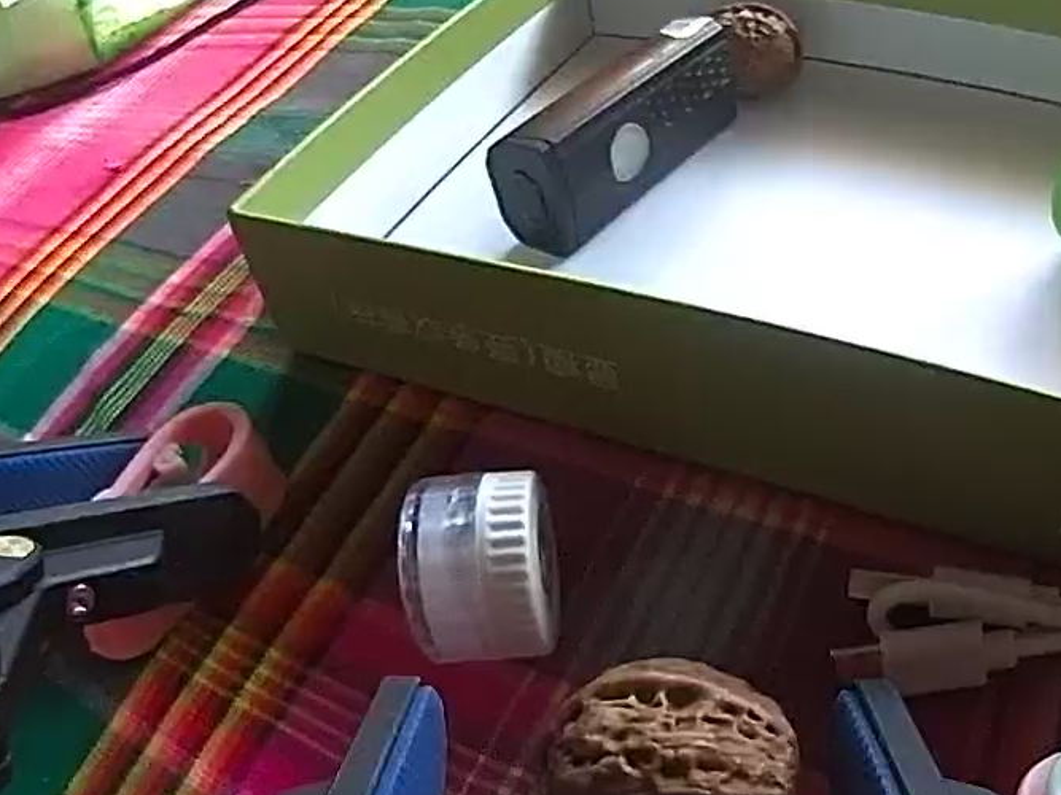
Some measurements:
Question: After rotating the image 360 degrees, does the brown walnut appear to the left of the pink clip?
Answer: no

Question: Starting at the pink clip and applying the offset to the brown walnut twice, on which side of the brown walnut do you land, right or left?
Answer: right

